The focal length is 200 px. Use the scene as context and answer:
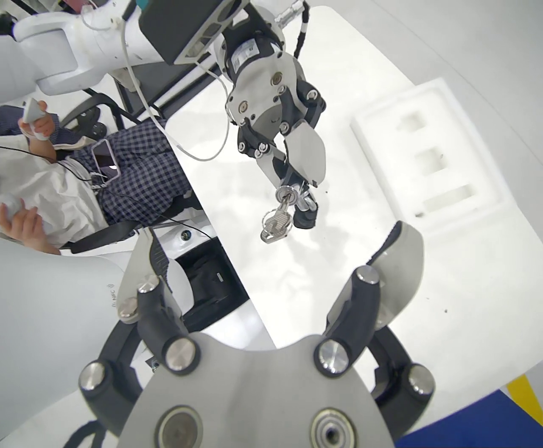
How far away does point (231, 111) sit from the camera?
200 mm

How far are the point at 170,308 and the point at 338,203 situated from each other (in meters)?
0.450

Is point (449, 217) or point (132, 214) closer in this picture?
point (449, 217)

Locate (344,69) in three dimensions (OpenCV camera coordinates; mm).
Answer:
(205, -373, 492)

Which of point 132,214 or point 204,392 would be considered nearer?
point 204,392

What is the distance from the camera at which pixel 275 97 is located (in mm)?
175

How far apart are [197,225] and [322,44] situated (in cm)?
74.2

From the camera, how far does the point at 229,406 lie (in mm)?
47

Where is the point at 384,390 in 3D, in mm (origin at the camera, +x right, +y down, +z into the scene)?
(43, 62, 66)

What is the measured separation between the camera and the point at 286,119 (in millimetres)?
164

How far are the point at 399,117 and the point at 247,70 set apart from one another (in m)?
0.396

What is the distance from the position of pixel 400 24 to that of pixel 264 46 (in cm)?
148.1

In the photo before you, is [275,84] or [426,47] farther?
[426,47]

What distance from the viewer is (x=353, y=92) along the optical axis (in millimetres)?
481

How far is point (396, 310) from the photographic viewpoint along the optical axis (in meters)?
0.070

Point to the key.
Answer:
[276,222]

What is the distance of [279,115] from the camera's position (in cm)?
18.7

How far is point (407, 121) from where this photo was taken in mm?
415
